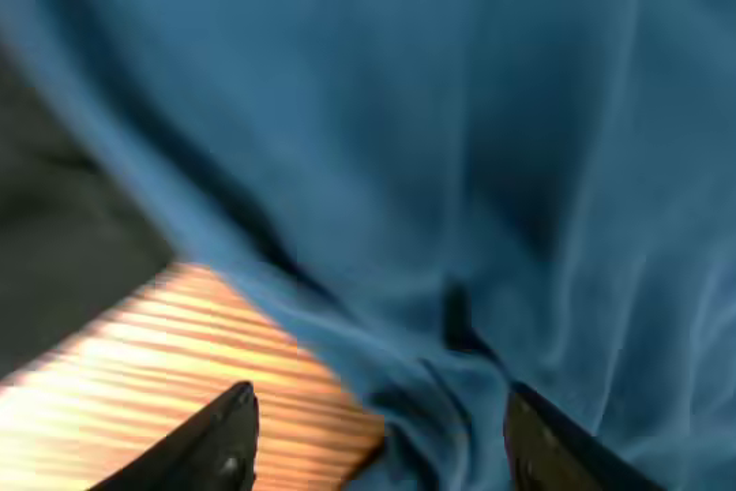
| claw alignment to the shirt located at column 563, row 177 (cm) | right 6.1 and up 2.8 |
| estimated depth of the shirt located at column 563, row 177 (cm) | 14.8 |
